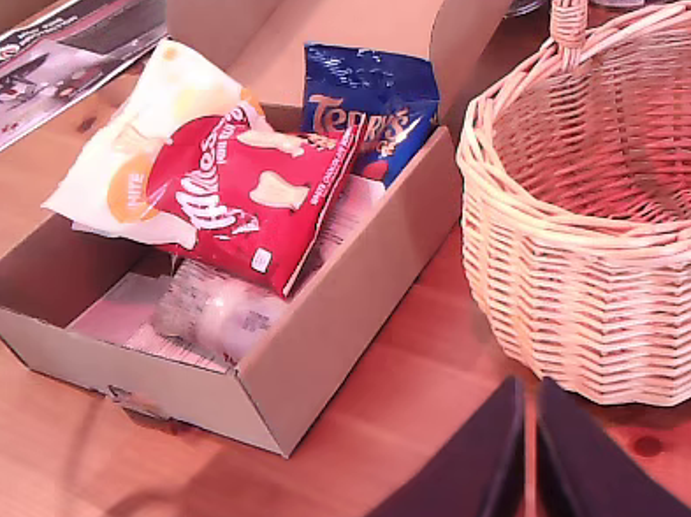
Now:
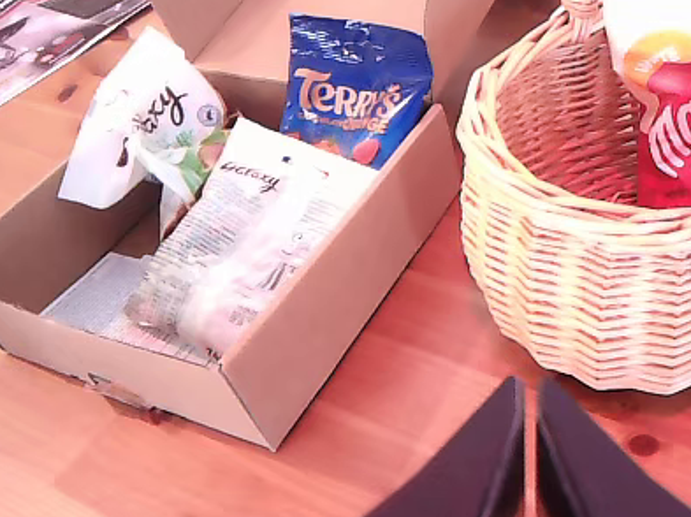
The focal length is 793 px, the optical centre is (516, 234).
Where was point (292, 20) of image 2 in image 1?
[307, 49]
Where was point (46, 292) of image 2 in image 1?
[69, 310]
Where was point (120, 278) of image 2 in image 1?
[139, 296]
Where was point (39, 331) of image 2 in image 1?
[63, 345]
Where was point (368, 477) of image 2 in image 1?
[380, 482]
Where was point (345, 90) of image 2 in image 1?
[356, 115]
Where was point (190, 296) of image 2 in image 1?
[210, 306]
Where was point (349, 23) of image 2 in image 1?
[360, 51]
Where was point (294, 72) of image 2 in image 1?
[308, 99]
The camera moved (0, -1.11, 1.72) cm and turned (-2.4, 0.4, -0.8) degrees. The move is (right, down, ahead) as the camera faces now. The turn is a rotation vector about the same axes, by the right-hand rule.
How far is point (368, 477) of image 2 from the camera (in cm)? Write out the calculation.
In image 1: (380, 482)
Lens distortion: small
With the camera's turn undone = (380, 482) rotated by (2.4, -0.4, 0.8) degrees = (373, 444)
Disparity in y = 444 - 477 = -33 px
Pixels from centre = 444 - 234 = 210 px
Depth = (focal length * move down - pixels from centre * move ahead) / disparity = (793 * (-1.11) - 210 * 1.72) / (-33) = (-880.23 - 361.2) / (-33) = -1241.43 / (-33) = 37.6 cm
